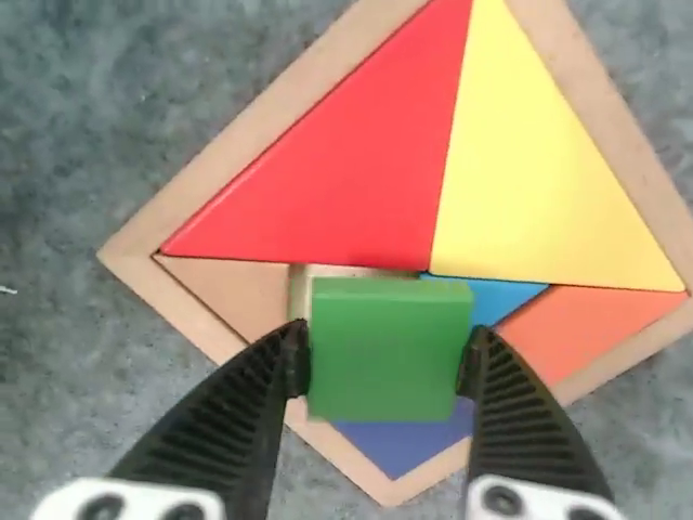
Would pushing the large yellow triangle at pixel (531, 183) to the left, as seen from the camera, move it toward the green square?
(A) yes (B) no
(A)
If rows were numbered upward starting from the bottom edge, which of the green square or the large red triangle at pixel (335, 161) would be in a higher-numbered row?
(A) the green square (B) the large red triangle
(B)
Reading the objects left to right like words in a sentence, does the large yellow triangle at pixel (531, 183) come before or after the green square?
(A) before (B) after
(B)
